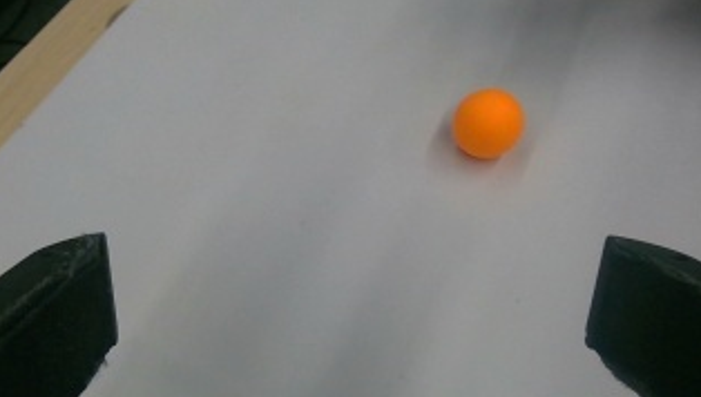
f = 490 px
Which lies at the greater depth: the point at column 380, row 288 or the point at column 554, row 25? The point at column 554, row 25
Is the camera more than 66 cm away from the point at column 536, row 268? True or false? False
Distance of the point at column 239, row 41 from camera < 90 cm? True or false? True
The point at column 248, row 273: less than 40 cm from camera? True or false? True
